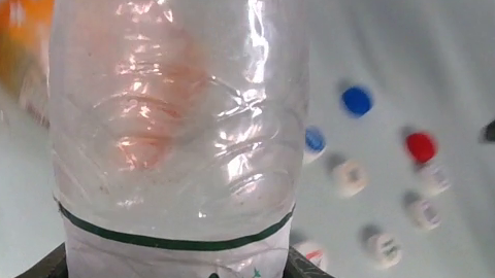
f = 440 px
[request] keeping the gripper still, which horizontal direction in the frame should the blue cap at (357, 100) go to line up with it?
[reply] left
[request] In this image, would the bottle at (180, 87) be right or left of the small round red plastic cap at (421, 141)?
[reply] left
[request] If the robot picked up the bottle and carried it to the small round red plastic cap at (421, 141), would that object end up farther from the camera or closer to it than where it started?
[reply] farther
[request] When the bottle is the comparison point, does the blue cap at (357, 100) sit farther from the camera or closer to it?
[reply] farther
